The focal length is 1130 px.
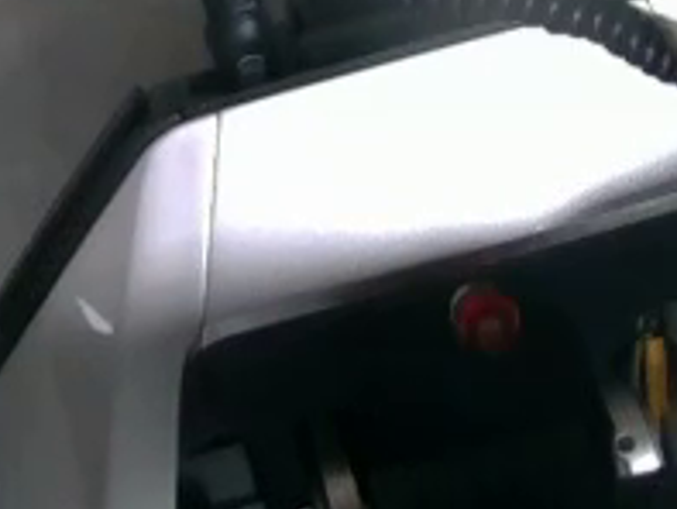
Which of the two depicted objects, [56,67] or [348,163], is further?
[56,67]

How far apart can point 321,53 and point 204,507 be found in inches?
8.44

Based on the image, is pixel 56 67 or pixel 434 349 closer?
pixel 434 349

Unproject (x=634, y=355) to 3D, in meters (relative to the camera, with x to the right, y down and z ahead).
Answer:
(0.129, 0.044, 0.520)

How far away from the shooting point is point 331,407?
0.497 meters

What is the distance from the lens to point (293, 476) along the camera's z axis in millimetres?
517

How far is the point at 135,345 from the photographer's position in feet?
1.489

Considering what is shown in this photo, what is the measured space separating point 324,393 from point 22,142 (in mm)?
274

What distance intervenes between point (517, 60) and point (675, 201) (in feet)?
0.337

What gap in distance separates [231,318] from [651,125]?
0.187 metres

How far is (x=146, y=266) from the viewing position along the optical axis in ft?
1.442

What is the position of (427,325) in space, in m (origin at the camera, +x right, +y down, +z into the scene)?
(0.036, 0.029, 0.485)

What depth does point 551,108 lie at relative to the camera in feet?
1.466

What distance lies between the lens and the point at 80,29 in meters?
0.629

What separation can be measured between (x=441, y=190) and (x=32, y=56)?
295mm

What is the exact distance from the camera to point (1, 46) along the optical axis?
2.042 feet

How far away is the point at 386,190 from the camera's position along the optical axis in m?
0.448

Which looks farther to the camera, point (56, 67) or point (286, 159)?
point (56, 67)

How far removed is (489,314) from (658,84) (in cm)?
11.7

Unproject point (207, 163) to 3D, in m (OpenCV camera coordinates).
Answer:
(-0.051, -0.035, 0.426)

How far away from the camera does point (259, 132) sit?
42.4 centimetres
